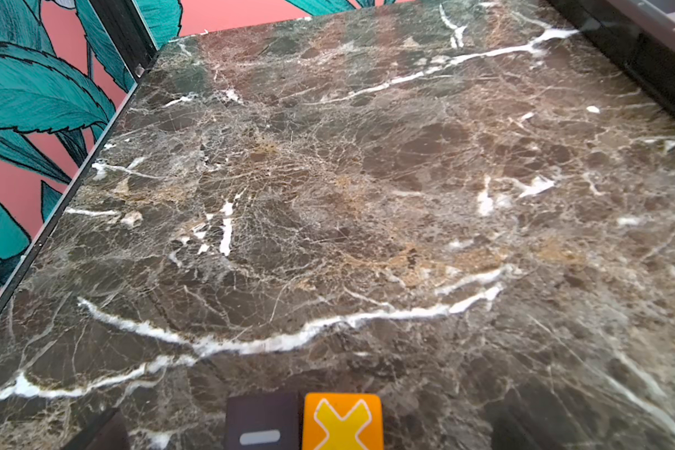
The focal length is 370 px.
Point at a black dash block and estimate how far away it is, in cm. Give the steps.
Position in the image: (260, 440)
Endpoints: (223, 439), (300, 441)
Apparent span = sqrt((300 - 223)^2 + (441 - 439)^2) = 77 px
Actual span: about 3.0 cm
Depth = focal length * actual span / apparent span = 370 * 3.0 / 77 = 14.4 cm
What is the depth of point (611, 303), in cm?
15.9
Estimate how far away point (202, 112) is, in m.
0.310
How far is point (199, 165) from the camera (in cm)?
26.9
